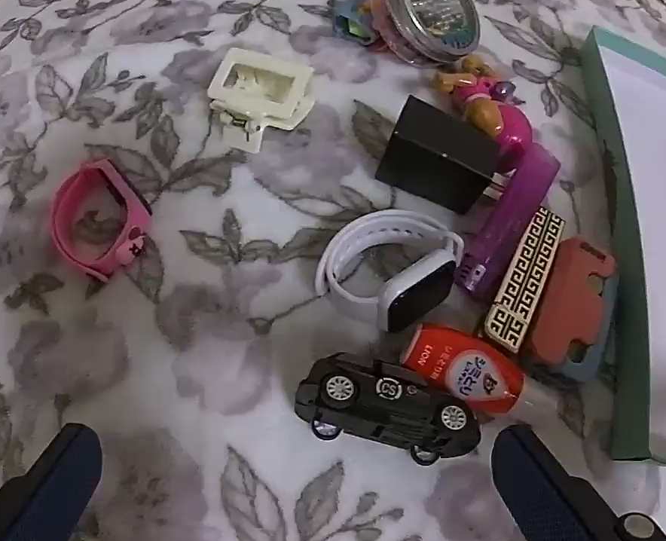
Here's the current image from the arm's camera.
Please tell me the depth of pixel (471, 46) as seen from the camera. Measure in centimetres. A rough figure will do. 25 centimetres
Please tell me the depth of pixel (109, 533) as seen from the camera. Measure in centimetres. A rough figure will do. 16 centimetres
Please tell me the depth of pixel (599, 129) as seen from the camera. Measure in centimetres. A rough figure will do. 25 centimetres
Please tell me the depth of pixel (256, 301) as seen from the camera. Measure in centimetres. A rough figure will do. 21 centimetres
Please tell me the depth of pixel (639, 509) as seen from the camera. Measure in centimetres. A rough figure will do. 17 centimetres
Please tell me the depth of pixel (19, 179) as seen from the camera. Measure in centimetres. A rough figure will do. 23 centimetres
